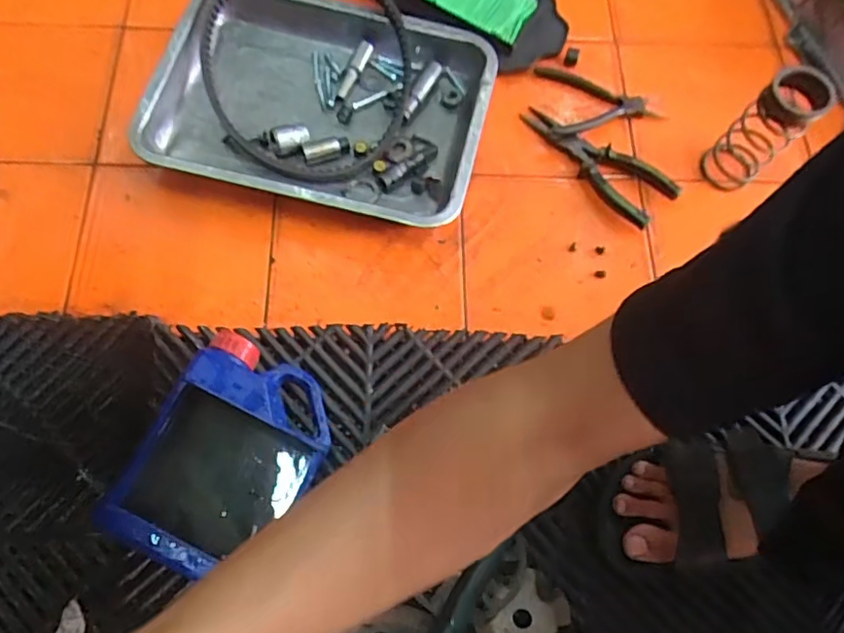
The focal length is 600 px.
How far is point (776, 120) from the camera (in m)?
0.58
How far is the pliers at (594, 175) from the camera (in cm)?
65.9
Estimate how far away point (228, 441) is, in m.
0.47
